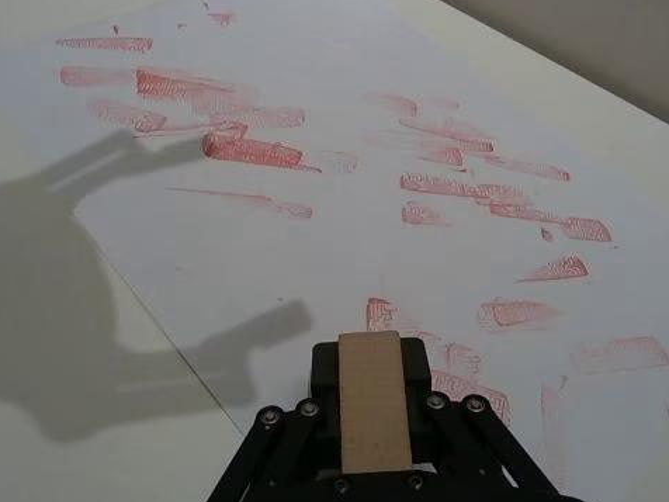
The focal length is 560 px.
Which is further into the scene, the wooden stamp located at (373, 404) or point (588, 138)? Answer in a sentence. The farther one is point (588, 138).
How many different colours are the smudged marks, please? Just one, red.
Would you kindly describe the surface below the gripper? It is a large white sheet of paper lying on a pale, flat surface.
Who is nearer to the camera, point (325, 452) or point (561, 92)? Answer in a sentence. Point (325, 452) sits closer.
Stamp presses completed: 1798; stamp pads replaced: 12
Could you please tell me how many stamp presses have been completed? 1798 presses
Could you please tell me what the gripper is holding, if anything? It is holding a flat, light brown block that looks like wood.
